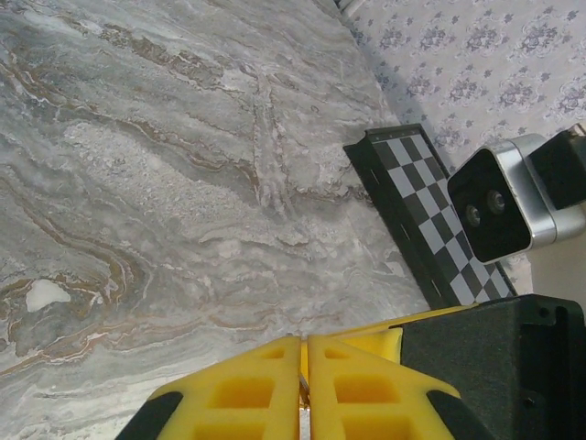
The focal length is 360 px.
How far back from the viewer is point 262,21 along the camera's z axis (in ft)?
1.61

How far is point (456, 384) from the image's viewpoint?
0.10m

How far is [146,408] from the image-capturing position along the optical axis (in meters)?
0.06

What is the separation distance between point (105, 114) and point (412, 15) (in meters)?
0.62

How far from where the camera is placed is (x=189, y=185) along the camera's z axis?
1.002 ft

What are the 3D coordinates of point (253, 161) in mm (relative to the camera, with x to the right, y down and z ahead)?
(-45, -60, 366)

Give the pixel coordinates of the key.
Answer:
[302,383]

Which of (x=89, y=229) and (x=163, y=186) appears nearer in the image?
(x=89, y=229)

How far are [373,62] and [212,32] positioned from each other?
0.44 meters

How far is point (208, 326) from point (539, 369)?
21.4 centimetres

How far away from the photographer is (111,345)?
220 millimetres

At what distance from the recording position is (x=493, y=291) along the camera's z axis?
0.51m

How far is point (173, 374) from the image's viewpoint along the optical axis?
0.24 meters

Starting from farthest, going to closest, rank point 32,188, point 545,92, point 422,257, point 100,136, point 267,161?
point 545,92, point 422,257, point 267,161, point 100,136, point 32,188

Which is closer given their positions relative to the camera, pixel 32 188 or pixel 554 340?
pixel 554 340

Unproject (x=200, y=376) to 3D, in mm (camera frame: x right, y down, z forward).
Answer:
(-19, 30, 69)

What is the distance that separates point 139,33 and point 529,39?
581 mm

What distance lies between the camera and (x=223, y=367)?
73mm
